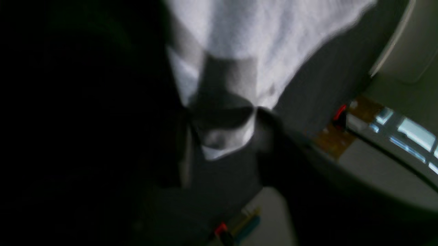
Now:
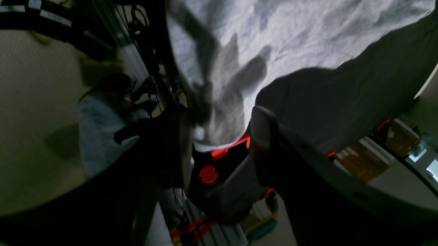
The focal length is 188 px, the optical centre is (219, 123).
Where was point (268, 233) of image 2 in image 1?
[255, 228]
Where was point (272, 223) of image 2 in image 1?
[256, 219]
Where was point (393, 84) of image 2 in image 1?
[339, 76]
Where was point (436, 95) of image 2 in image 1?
[392, 69]
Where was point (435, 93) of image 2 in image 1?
[391, 66]
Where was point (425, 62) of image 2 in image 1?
[374, 39]
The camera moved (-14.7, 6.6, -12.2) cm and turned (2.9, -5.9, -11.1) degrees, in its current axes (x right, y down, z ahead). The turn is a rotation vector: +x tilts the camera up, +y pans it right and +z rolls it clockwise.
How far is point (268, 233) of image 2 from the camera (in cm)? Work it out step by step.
Same point in image 1: (255, 228)
Lens distortion: small
With the camera's turn undone = (255, 228) rotated by (-2.9, 5.9, 11.1) degrees = (254, 250)
Disparity in y = 250 - 233 = 17 px
Pixels from centre = 250 - 123 = 127 px
Depth = (focal length * move down - pixels from centre * move ahead) / disparity = (188 * 6.6 - 127 * (-12.2)) / 17 = (1240.8 - (-1549.4)) / 17 = 2790.2 / 17 = 164.1 cm
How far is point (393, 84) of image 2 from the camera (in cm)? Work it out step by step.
Same point in image 1: (339, 76)
Lens distortion: small
With the camera's turn undone = (339, 76) rotated by (-2.9, 5.9, 11.1) degrees = (374, 110)
Disparity in y = 110 - 84 = 26 px
Pixels from centre = 110 - 123 = -13 px
Depth = (focal length * move down - pixels from centre * move ahead) / disparity = (188 * 6.6 - (-13) * (-12.2)) / 26 = (1240.8 - 158.6) / 26 = 1082.2 / 26 = 41.6 cm
